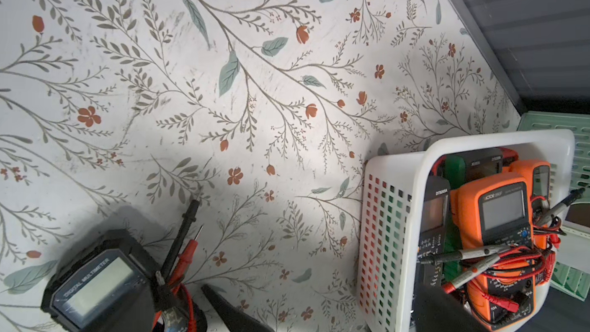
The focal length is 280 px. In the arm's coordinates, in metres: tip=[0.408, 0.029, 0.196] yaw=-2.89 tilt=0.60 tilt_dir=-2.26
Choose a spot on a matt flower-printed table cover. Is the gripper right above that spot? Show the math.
Matt flower-printed table cover: at (135, 52)
Going straight down, the gripper lands at: (182, 178)
Gap right in the picture ≈ -0.030 m
Gap up in the picture ≈ 0.099 m
Picture right, in the arm's axes = (cos(yaw), sin(yaw)) = (cos(-2.89), sin(-2.89)) = (-0.969, -0.249)
Picture up, in the arm's axes = (-sin(yaw), cos(yaw)) = (0.249, -0.969)
Move = gap right * picture right + gap up * picture up = -0.030 * (-0.969, -0.249) + 0.099 * (0.249, -0.969) = (0.054, -0.088) m
Goal = tip + move = (0.408, 0.029) + (0.054, -0.088) = (0.462, -0.059) m
Length of the move = sqrt(0.054^2 + (-0.088)^2) = 0.103 m
Lined up (within 0.02 m)? 0.103 >= 0.02, so no
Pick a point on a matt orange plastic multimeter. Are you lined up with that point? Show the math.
Matt orange plastic multimeter: at (490, 202)
Going straight down, the gripper lands at: (182, 178)
Gap right in the picture ≈ 0.313 m
Gap up in the picture ≈ -0.042 m
Picture right, in the arm's axes = (cos(yaw), sin(yaw)) = (cos(-2.89), sin(-2.89)) = (-0.969, -0.249)
Picture up, in the arm's axes = (-sin(yaw), cos(yaw)) = (0.249, -0.969)
Move = gap right * picture right + gap up * picture up = 0.313 * (-0.969, -0.249) + (-0.042) * (0.249, -0.969) = (-0.314, -0.037) m
Goal = tip + move = (0.408, 0.029) + (-0.314, -0.037) = (0.094, -0.008) m
Length of the move = sqrt((-0.314)^2 + (-0.037)^2) = 0.316 m
Lined up (within 0.02 m)? 0.316 >= 0.02, so no
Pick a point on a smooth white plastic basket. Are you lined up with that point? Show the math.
Smooth white plastic basket: at (395, 176)
Going straight down, the gripper lands at: (182, 178)
Gap right in the picture ≈ 0.200 m
Gap up in the picture ≈ -0.009 m
Picture right, in the arm's axes = (cos(yaw), sin(yaw)) = (cos(-2.89), sin(-2.89)) = (-0.969, -0.249)
Picture up, in the arm's axes = (-sin(yaw), cos(yaw)) = (0.249, -0.969)
Move = gap right * picture right + gap up * picture up = 0.200 * (-0.969, -0.249) + (-0.009) * (0.249, -0.969) = (-0.196, -0.041) m
Goal = tip + move = (0.408, 0.029) + (-0.196, -0.041) = (0.212, -0.012) m
Length of the move = sqrt((-0.196)^2 + (-0.041)^2) = 0.200 m
Lined up (within 0.02 m)? 0.200 >= 0.02, so no
